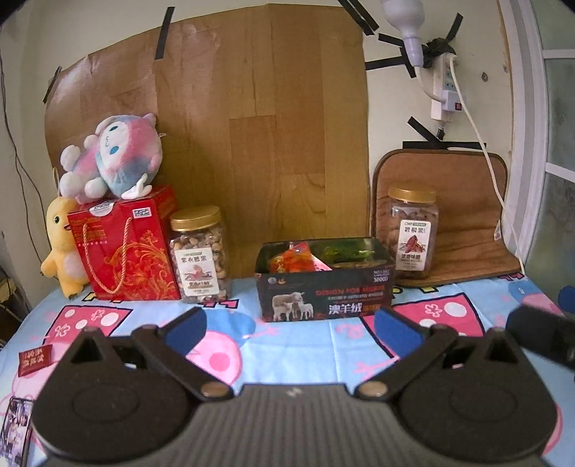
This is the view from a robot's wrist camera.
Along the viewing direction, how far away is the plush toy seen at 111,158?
34.9 cm.
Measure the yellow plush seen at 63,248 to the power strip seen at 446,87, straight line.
82.0 cm.
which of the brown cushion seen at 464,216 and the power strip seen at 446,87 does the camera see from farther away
The brown cushion.
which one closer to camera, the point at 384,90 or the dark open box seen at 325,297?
The dark open box seen at 325,297.
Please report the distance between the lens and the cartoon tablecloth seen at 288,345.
34.3 cm.
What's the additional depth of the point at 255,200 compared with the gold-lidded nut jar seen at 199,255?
11.4 cm.
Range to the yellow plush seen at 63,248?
39.1 cm.
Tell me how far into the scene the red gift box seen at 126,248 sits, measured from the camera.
39.9 cm.
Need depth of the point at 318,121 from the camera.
45.6 cm.
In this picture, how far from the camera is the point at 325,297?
37.4 cm.
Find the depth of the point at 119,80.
38.6 cm.
